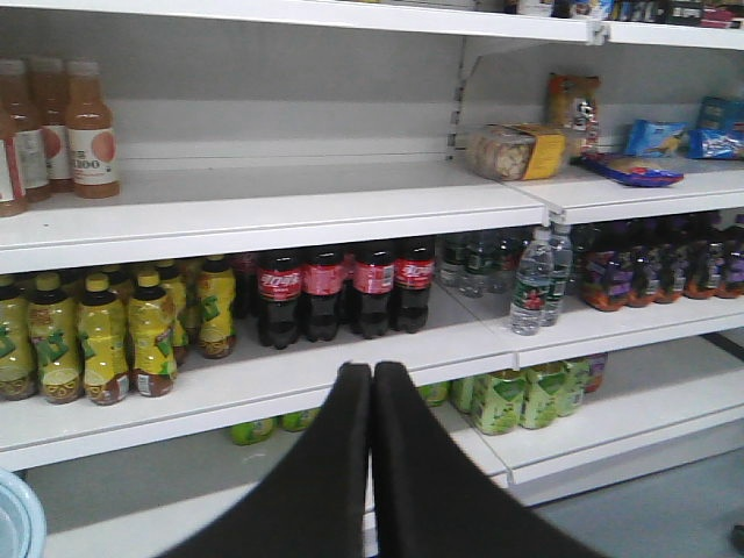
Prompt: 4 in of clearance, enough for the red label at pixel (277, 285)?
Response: Yes.

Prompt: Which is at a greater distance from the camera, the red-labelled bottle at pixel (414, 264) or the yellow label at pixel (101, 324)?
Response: The red-labelled bottle.

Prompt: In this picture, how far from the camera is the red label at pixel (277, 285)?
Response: Approx. 39.4 in.

